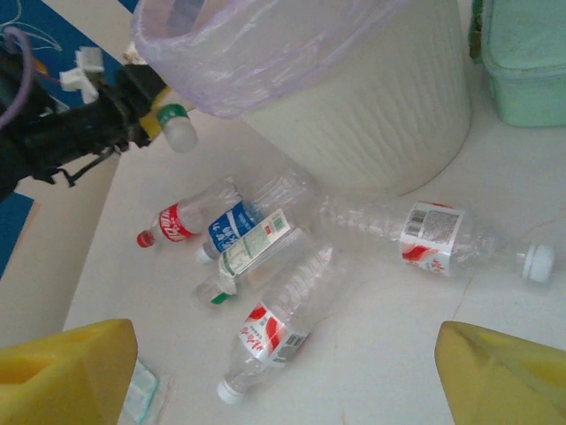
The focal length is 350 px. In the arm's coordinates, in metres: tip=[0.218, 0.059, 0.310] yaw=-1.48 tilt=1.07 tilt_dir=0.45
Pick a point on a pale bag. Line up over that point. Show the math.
Pale bag: at (266, 53)
Where the gripper would land: (466, 382)
Gap right in the image ≈ -0.031 m
Gap up in the image ≈ 0.168 m
Image right, in the arm's axes = (cos(yaw), sin(yaw)) = (cos(-1.48), sin(-1.48)) = (0.091, -0.996)
Image up, in the arm's axes = (-sin(yaw), cos(yaw)) = (0.996, 0.091)
Move = gap right * image right + gap up * image up = -0.031 * (0.091, -0.996) + 0.168 * (0.996, 0.091) = (0.165, 0.046) m
Goal = tip + move = (0.218, 0.059) + (0.165, 0.046) = (0.383, 0.105) m
Length of the move = sqrt(0.165^2 + 0.046^2) = 0.171 m
Already lined up (within 0.02 m)? 0.171 >= 0.02, so no
